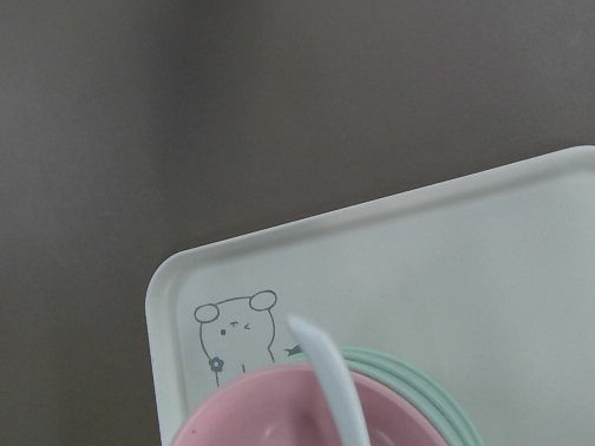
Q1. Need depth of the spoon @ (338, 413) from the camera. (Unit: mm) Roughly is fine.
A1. 198

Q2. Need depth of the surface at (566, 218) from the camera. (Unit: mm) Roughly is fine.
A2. 297

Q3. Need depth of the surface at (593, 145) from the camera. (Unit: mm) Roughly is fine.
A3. 298

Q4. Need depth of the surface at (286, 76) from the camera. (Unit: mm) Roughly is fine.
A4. 376

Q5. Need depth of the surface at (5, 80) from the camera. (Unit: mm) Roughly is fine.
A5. 478

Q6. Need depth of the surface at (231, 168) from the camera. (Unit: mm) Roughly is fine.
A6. 383

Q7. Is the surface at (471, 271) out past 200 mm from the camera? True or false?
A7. true

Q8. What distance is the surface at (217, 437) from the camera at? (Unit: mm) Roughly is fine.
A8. 250

